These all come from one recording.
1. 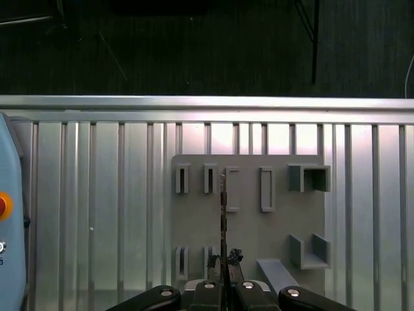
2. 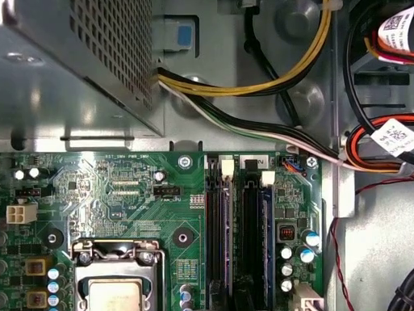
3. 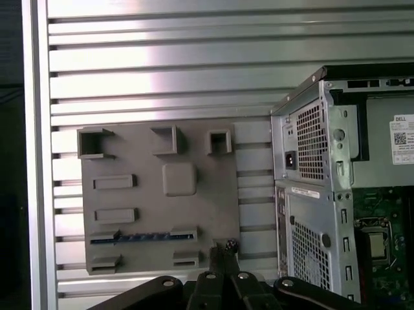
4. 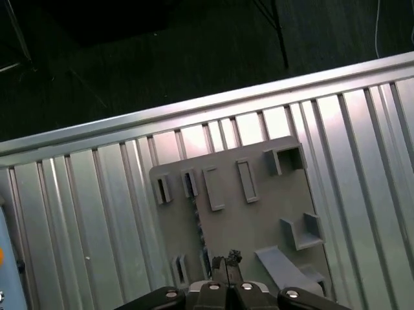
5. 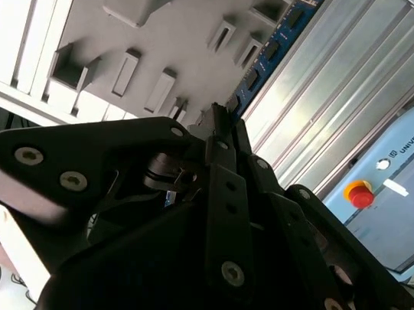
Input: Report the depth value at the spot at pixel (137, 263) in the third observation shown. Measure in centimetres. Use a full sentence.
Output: Looking through the camera, the spot at pixel (137, 263) in the third observation shown is about 35.7 cm away.
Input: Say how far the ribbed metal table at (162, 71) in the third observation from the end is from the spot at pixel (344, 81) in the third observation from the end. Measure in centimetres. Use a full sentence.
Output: The vector from the ribbed metal table at (162, 71) in the third observation from the end to the spot at pixel (344, 81) in the third observation from the end has a length of 25.1 cm.
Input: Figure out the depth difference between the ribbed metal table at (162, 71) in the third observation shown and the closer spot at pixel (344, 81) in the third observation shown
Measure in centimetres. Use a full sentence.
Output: The ribbed metal table at (162, 71) in the third observation shown is more remote from the camera than the spot at pixel (344, 81) in the third observation shown by 16.6 cm.
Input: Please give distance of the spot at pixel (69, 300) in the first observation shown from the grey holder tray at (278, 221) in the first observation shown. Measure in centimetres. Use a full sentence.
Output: The actual distance between the spot at pixel (69, 300) in the first observation shown and the grey holder tray at (278, 221) in the first observation shown is close to 30.3 cm.
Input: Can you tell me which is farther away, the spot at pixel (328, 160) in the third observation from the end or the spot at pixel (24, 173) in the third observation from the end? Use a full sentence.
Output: For the spot at pixel (328, 160) in the third observation from the end versus the spot at pixel (24, 173) in the third observation from the end, the deeper object is the spot at pixel (24, 173) in the third observation from the end.
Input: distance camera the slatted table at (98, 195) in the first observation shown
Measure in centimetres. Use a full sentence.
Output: The slatted table at (98, 195) in the first observation shown appears at a camera distance of 34.7 cm.
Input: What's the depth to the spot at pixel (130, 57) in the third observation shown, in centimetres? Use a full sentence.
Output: The distance from the camera to the spot at pixel (130, 57) in the third observation shown is 37.3 cm.
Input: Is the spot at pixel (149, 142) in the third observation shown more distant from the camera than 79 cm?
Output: No
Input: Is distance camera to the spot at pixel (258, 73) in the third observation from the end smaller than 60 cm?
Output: Yes
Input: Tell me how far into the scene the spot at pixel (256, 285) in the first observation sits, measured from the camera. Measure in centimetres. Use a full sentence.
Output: Seen from the camera, the spot at pixel (256, 285) in the first observation lies at a depth of 10.9 cm.
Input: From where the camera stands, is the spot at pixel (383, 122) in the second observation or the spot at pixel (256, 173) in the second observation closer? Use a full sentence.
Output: Comparing how far the spot at pixel (383, 122) in the second observation and the spot at pixel (256, 173) in the second observation are from the camera, the nearer is the spot at pixel (383, 122) in the second observation.
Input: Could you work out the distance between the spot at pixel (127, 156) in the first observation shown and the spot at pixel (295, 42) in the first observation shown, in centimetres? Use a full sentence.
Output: The real-world distance between the spot at pixel (127, 156) in the first observation shown and the spot at pixel (295, 42) in the first observation shown is approximately 111.7 cm.
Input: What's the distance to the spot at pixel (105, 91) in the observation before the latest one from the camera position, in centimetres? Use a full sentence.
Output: The spot at pixel (105, 91) in the observation before the latest one lies at roughly 117.1 cm from the camera.
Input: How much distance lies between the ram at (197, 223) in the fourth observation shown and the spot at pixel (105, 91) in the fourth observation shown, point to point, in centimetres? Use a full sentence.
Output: Measured point to point, the ram at (197, 223) in the fourth observation shown and the spot at pixel (105, 91) in the fourth observation shown are 101.9 cm apart.
